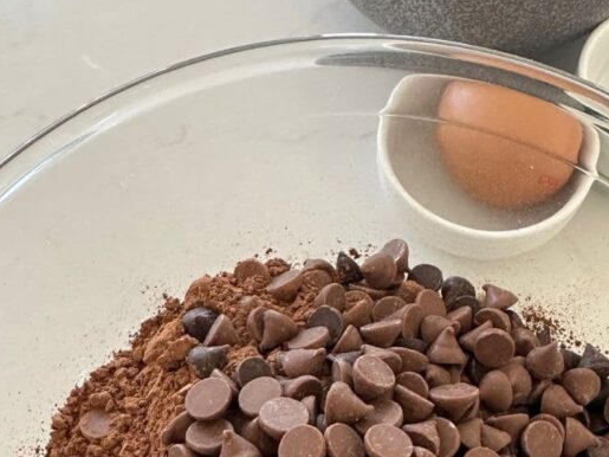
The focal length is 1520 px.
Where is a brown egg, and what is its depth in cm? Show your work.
Pixel: (506, 143)
Edges: (438, 113), (571, 174)
Apparent size = sqrt((571 - 438)^2 + (174 - 113)^2) = 146 px
Real size: about 5.1 cm
Depth = focal length * real size / apparent size = 1520 * 5.1 / 146 = 53.1 cm
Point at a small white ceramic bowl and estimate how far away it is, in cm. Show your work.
Pixel: (448, 198)
Edges: (377, 135), (557, 232)
Apparent size = sqrt((557 - 377)^2 + (232 - 135)^2) = 204 px
Real size: about 7.1 cm
Depth = focal length * real size / apparent size = 1520 * 7.1 / 204 = 52.9 cm
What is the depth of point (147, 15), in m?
0.59
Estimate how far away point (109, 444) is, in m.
0.47
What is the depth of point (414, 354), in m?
0.46
